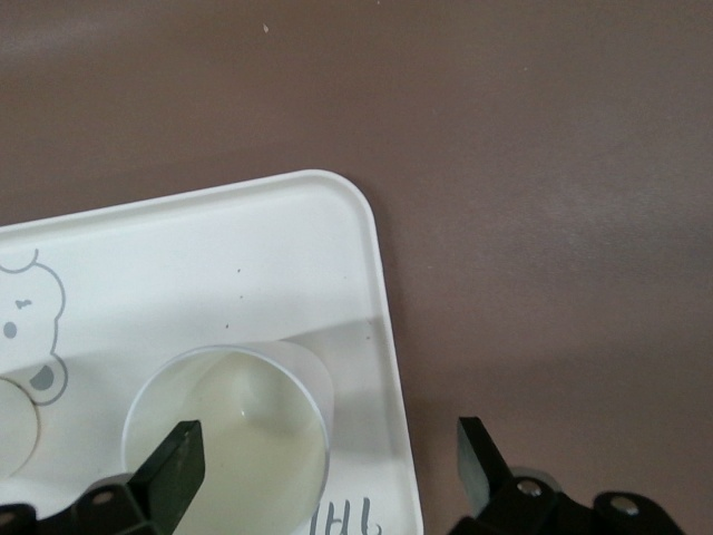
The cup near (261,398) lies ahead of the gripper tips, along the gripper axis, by 6.9 centimetres.
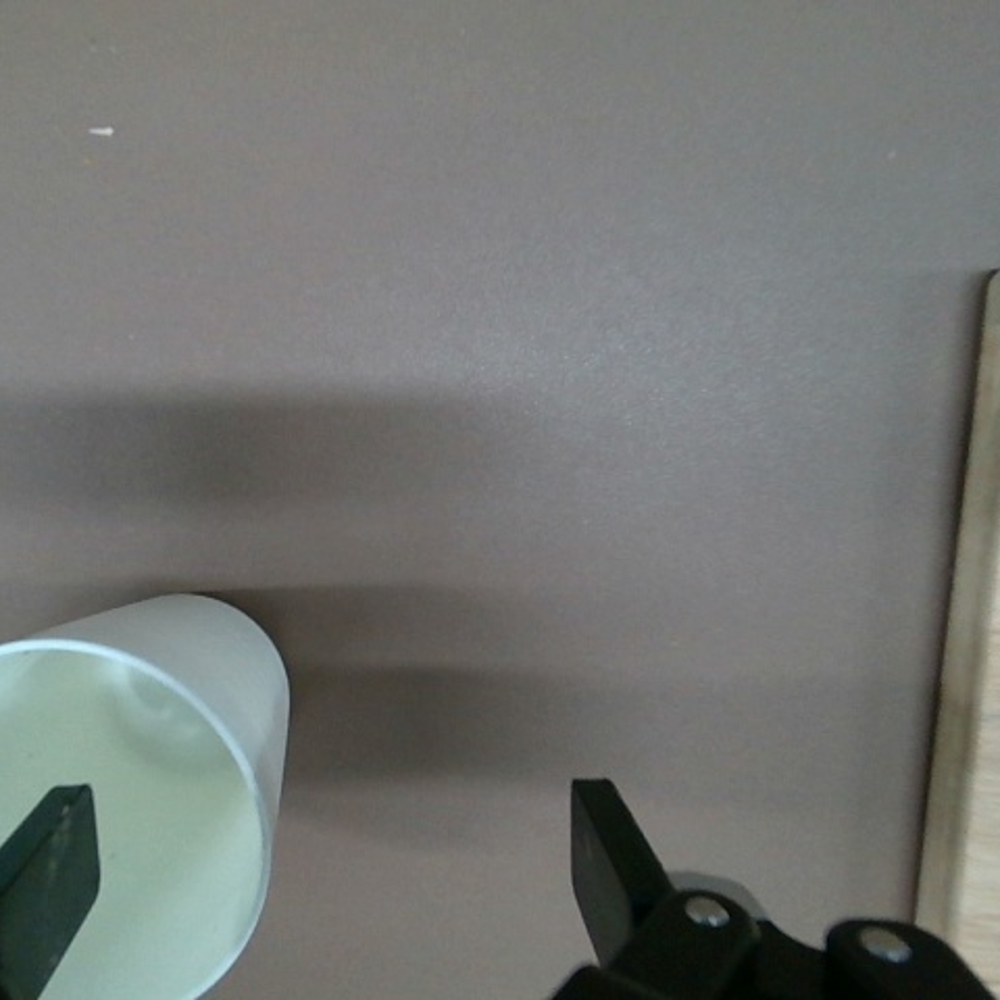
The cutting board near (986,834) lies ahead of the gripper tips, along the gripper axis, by 3.4 centimetres.
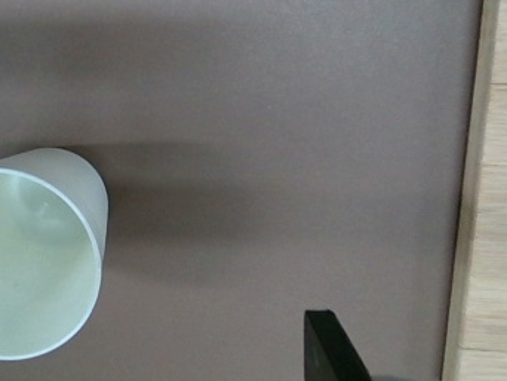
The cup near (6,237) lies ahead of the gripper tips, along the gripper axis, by 11.5 centimetres.
